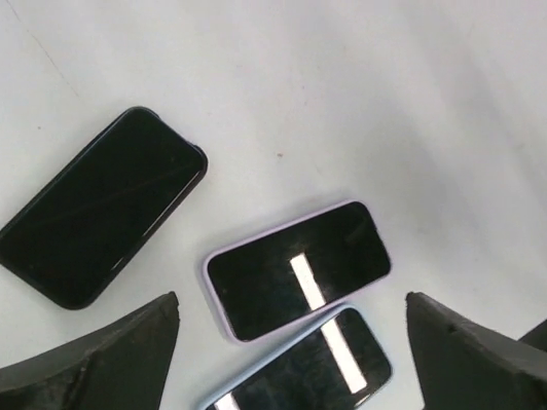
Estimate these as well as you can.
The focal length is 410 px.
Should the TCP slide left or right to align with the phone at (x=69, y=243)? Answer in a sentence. Relative to my fingers, the phone at (x=69, y=243) is on my left.
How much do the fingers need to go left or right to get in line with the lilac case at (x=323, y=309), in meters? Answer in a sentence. The lateral move that lines the hand up with the lilac case at (x=323, y=309) is 0.026 m to the right.
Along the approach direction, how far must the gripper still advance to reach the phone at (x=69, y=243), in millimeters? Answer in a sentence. Looking down the gripper's axis, the fingertips are behind the phone at (x=69, y=243) by 94 mm.
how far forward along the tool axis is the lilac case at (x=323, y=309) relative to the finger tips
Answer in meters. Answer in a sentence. The approach-axis offset between the TCP and the lilac case at (x=323, y=309) is 0.083 m.
